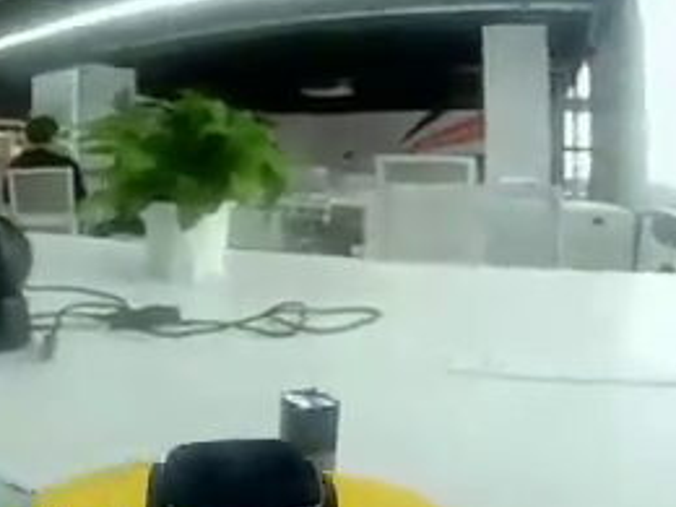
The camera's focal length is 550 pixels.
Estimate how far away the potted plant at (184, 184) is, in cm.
90.5
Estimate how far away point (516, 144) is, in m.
4.46
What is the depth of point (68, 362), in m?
0.50
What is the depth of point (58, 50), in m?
4.88
